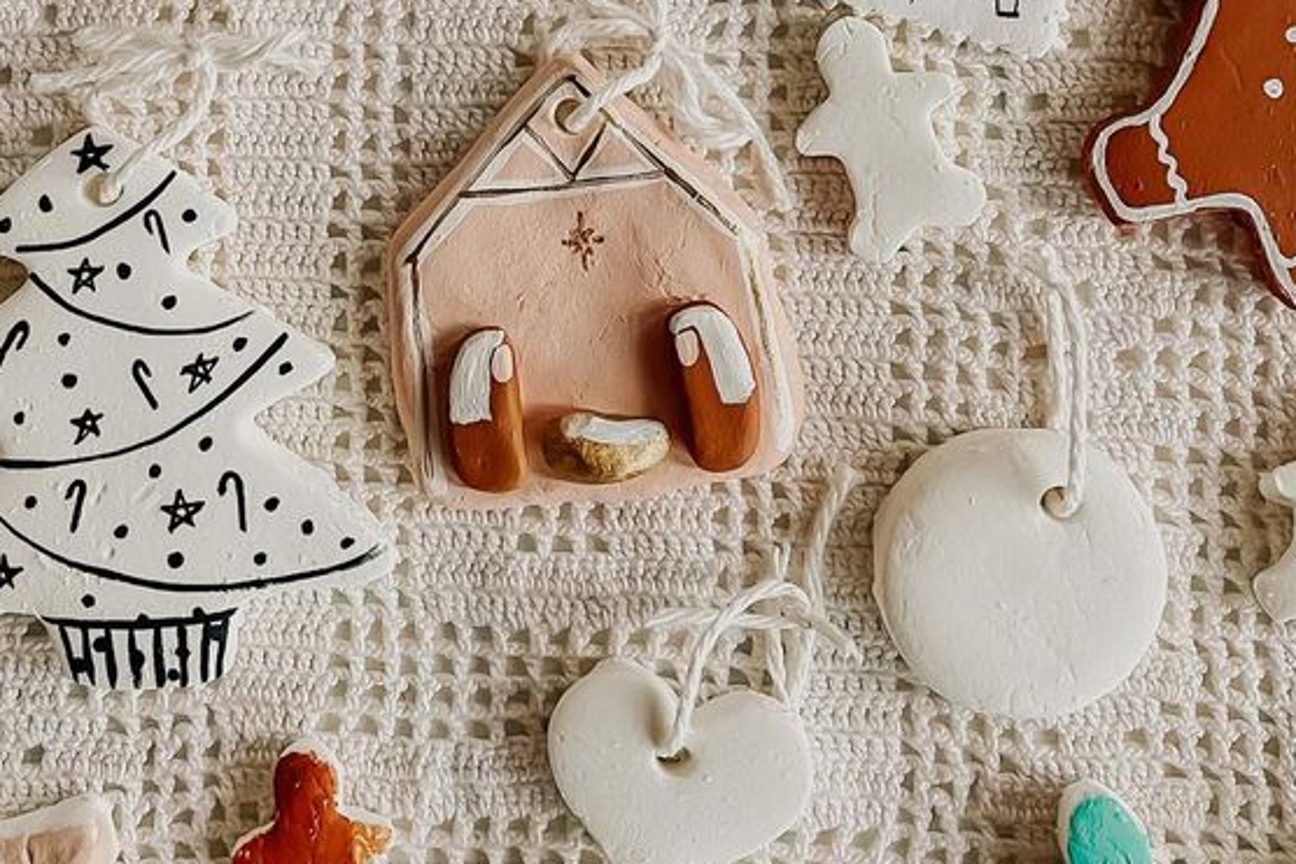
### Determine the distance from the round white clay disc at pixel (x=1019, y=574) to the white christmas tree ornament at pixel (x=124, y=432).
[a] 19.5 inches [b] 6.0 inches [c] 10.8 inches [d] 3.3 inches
[b] 6.0 inches

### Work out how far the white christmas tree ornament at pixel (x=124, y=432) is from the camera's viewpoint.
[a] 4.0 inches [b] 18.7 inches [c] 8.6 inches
[b] 18.7 inches

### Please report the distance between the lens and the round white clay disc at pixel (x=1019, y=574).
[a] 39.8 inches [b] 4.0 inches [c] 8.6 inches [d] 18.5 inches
[d] 18.5 inches

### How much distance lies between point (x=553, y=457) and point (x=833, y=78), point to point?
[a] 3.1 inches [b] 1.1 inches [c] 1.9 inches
[a] 3.1 inches

